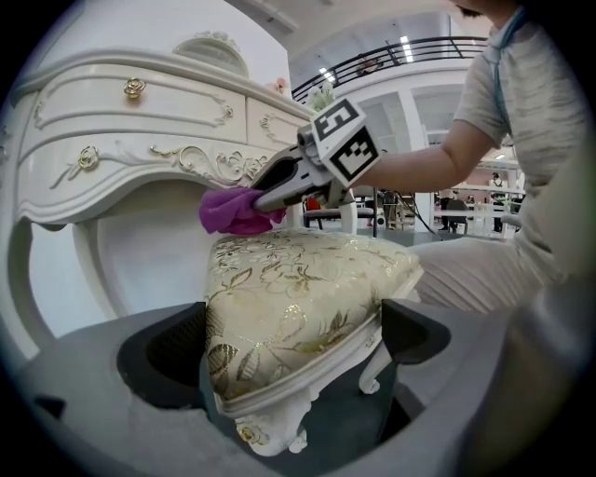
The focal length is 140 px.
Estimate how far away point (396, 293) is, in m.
0.115
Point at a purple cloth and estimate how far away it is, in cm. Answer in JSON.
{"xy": [224, 211], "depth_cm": 19.0}
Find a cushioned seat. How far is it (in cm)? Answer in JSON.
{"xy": [286, 293], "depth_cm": 8.9}
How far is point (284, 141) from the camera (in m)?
0.296
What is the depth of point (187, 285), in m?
0.490
